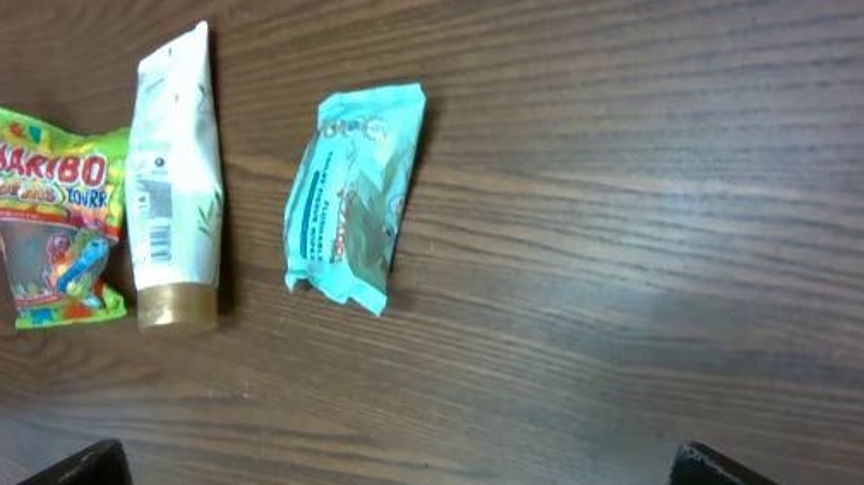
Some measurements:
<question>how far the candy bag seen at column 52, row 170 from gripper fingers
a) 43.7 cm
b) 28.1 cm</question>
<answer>a</answer>
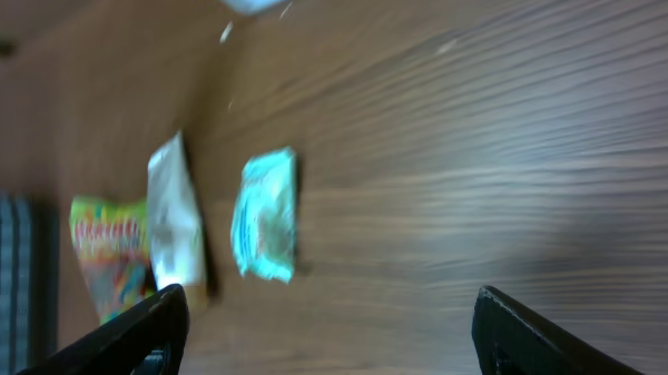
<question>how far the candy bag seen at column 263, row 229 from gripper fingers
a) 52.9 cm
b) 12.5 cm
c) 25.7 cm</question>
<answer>c</answer>
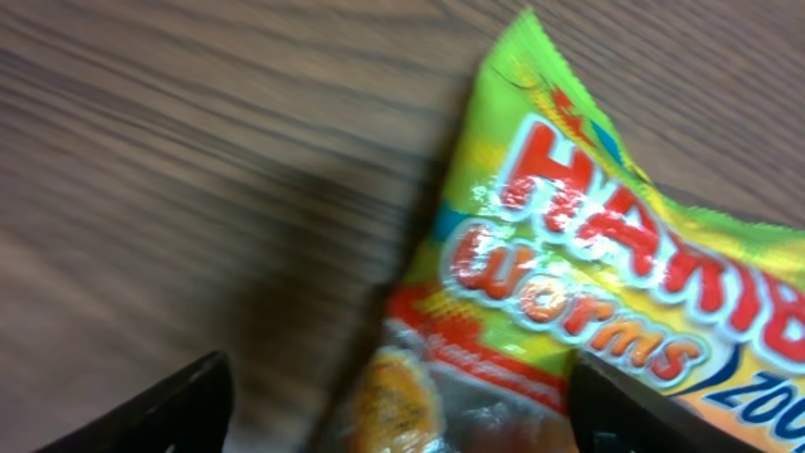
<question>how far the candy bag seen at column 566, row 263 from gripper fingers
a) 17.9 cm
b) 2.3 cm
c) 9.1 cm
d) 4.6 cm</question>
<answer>d</answer>
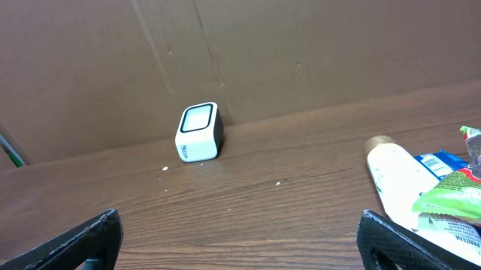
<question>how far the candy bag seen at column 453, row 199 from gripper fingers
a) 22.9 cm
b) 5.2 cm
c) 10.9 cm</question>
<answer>a</answer>
